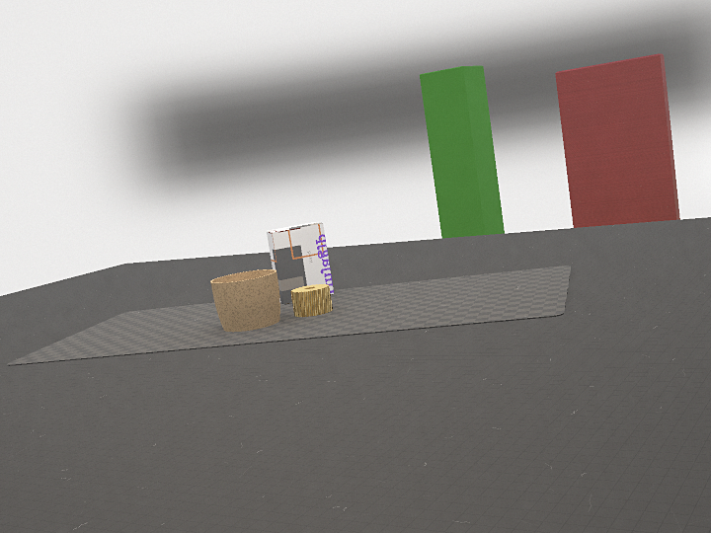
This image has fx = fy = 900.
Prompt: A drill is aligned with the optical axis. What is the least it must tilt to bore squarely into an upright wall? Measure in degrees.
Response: 8

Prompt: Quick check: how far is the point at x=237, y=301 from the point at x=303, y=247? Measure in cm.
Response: 13.5

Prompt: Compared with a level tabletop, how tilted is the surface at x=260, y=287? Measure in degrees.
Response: 89

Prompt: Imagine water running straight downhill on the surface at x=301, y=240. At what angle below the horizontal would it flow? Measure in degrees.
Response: 90

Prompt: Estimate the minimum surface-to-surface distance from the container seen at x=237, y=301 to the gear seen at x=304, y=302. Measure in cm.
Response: 1.1

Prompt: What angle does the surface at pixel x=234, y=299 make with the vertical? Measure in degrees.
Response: 2

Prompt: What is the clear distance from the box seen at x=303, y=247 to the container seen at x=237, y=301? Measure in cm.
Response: 5.5

